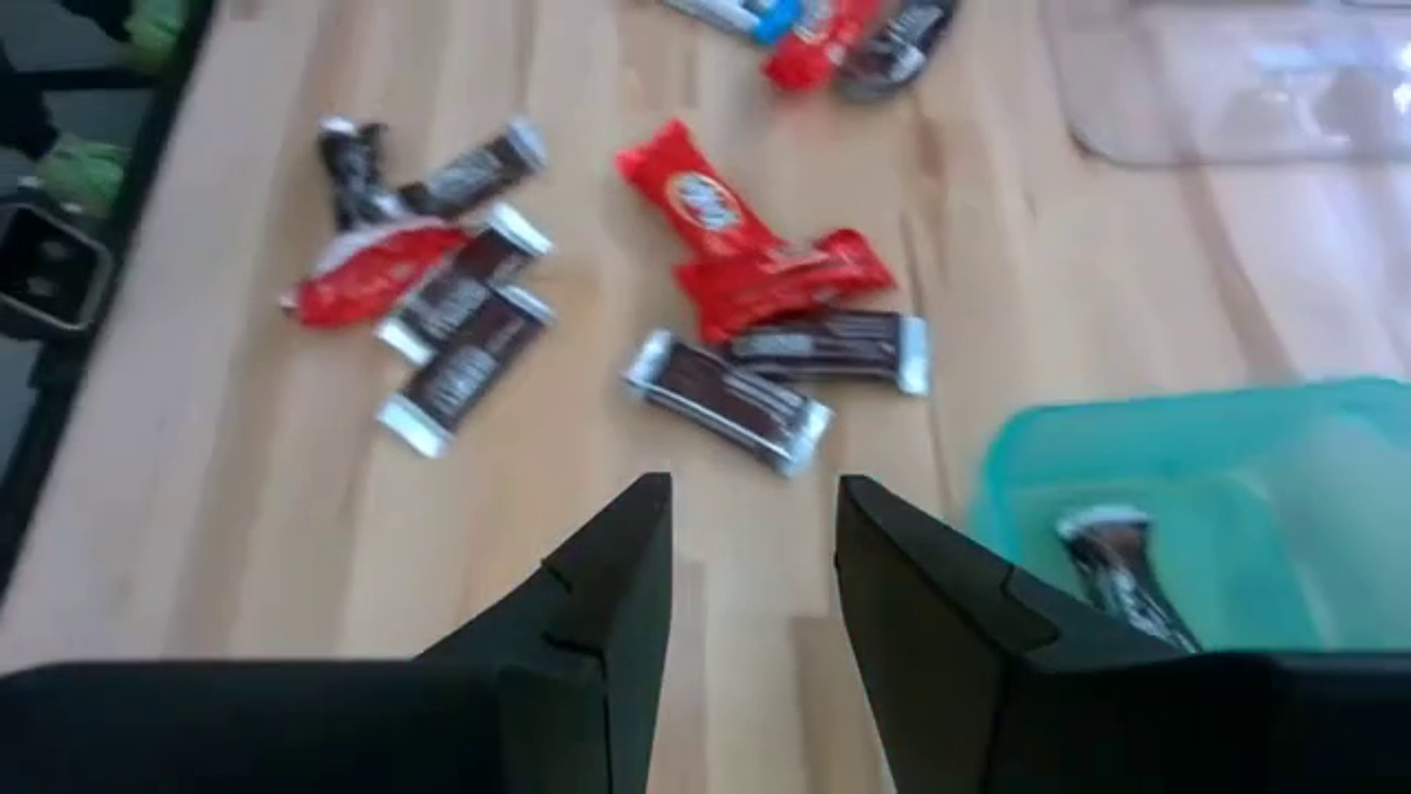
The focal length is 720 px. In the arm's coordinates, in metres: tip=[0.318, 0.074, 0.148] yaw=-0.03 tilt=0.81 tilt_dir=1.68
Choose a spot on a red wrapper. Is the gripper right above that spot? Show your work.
Red wrapper: at (664, 166)
Where the gripper would land: (793, 637)
Gap right in the image: about -0.047 m
Gap up in the image: about 0.193 m
Image right, in the arm's axes = (cos(yaw), sin(yaw)) = (cos(-0.03), sin(-0.03)) = (1.000, -0.030)
Image up, in the arm's axes = (-sin(yaw), cos(yaw)) = (0.030, 1.000)
Move = gap right * image right + gap up * image up = -0.047 * (1.000, -0.030) + 0.193 * (0.030, 1.000) = (-0.041, 0.194) m
New position = tip + move = (0.318, 0.074) + (-0.041, 0.194) = (0.277, 0.268) m
Distance to move = sqrt((-0.041)^2 + 0.194^2) = 0.198 m
Lined up (within 0.02 m)? 0.198 >= 0.02, so no
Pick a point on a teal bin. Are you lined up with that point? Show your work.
Teal bin: at (1266, 470)
Where the gripper would land: (793, 637)
Gap right in the image: about 0.167 m
Gap up in the image: about 0.054 m
Image right, in the arm's axes = (cos(yaw), sin(yaw)) = (cos(-0.03), sin(-0.03)) = (1.000, -0.030)
Image up, in the arm's axes = (-sin(yaw), cos(yaw)) = (0.030, 1.000)
Move = gap right * image right + gap up * image up = 0.167 * (1.000, -0.030) + 0.054 * (0.030, 1.000) = (0.169, 0.049) m
New position = tip + move = (0.318, 0.074) + (0.169, 0.049) = (0.487, 0.123) m
Distance to move = sqrt(0.169^2 + 0.049^2) = 0.176 m
Lined up (within 0.02 m)? 0.176 >= 0.02, so no
